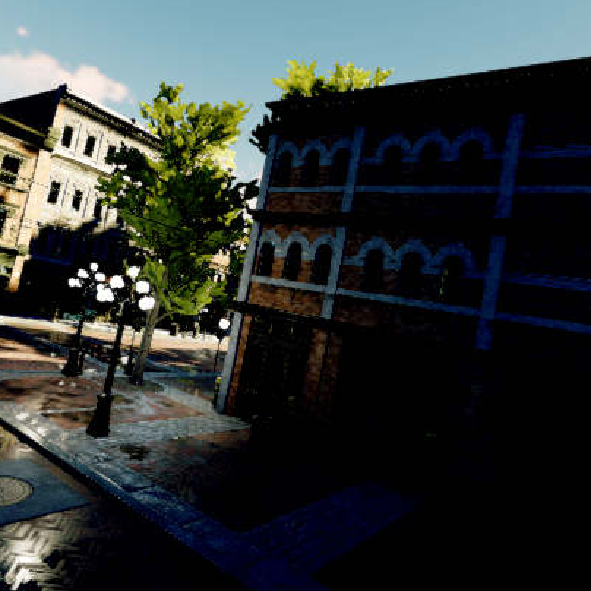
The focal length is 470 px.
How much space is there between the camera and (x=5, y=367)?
48.7 feet

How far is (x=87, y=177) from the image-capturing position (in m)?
30.1

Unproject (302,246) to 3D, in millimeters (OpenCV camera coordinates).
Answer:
(181, -1453, 13403)

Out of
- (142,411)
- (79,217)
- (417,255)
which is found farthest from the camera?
(79,217)

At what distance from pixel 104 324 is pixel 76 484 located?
26494 mm

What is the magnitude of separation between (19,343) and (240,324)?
37.7ft

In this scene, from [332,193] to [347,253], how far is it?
1844 millimetres

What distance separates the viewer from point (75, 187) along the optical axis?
1165 inches

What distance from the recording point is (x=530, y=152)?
10.4 meters

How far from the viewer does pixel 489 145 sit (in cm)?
1090

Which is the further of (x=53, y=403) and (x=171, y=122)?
(x=171, y=122)

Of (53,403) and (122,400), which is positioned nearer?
(53,403)

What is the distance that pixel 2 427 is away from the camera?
31.9 feet

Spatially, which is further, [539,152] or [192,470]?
[539,152]

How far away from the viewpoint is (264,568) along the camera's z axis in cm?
646

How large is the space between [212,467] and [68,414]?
4.03m

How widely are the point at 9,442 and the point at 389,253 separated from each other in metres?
9.32

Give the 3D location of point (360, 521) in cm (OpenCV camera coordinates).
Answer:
(114, 396, 865)

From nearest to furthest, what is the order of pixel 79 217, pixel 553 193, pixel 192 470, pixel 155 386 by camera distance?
pixel 192 470 < pixel 553 193 < pixel 155 386 < pixel 79 217

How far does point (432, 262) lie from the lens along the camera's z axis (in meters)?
11.3

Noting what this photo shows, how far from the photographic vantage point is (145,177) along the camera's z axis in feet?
48.5

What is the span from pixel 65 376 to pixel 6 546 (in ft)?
31.4

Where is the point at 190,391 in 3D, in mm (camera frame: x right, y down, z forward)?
(-3690, 3307, 16555)
